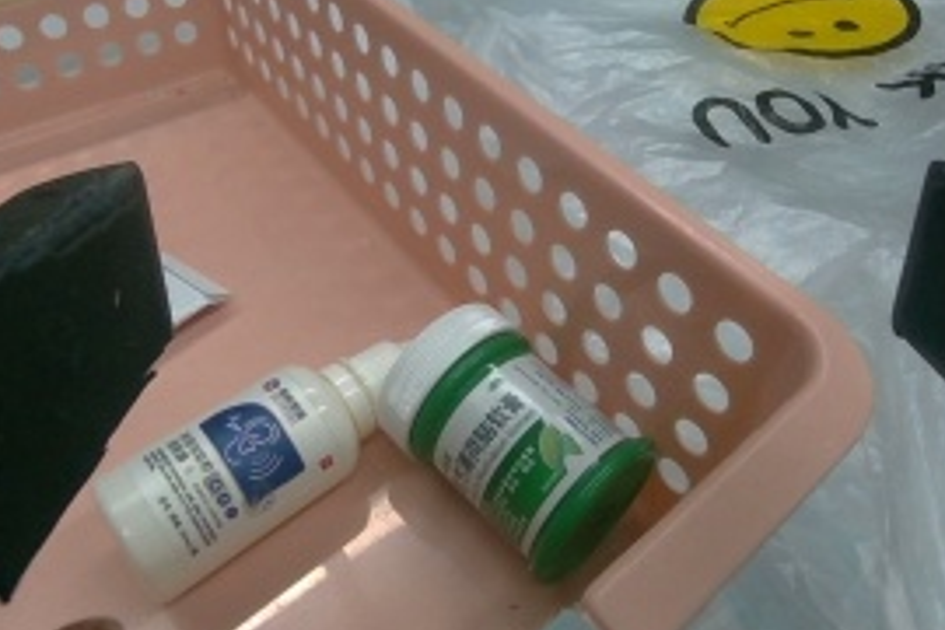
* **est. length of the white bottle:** 6.3 cm.
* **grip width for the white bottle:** 2.9 cm.
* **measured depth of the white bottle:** 16.2 cm.
